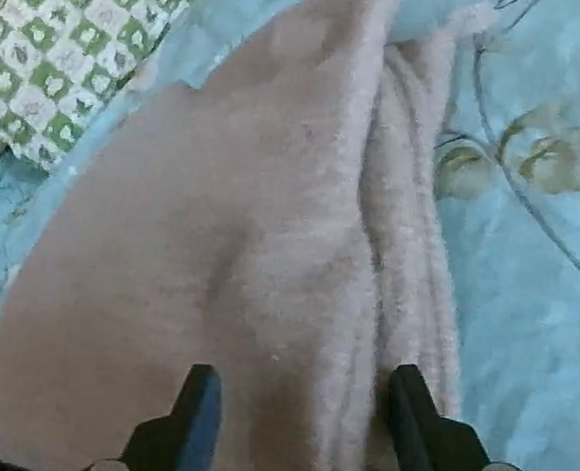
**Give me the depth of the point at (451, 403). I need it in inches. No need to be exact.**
I'd say 5 inches.

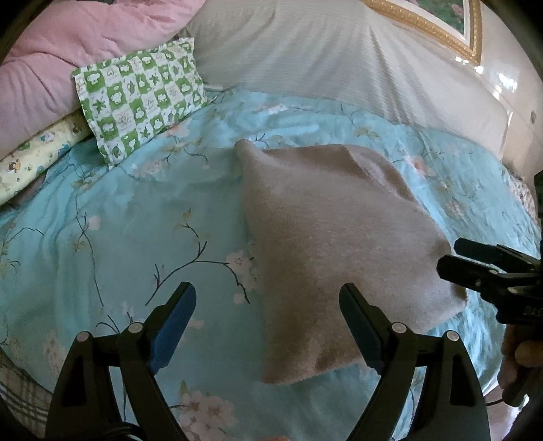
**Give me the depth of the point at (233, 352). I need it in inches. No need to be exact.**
I'd say 6 inches.

